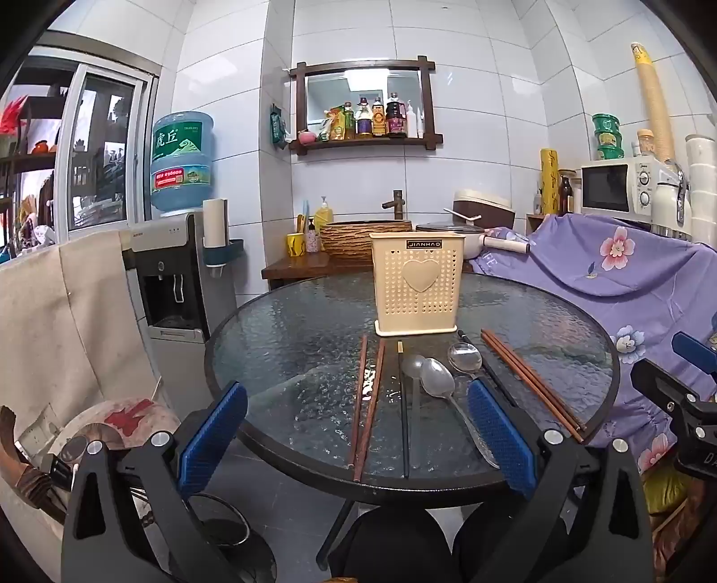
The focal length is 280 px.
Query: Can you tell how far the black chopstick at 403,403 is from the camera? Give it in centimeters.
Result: I'd estimate 27.2 centimeters.
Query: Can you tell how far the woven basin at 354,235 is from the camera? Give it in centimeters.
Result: I'd estimate 97.3 centimeters.
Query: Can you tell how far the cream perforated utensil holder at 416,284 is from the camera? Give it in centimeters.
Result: I'd estimate 40.2 centimeters.
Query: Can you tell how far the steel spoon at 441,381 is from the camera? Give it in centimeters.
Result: I'd estimate 28.1 centimeters.
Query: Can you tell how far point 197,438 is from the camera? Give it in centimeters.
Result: I'd estimate 6.7 centimeters.
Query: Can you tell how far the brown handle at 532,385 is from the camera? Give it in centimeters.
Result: I'd estimate 26.5 centimeters.
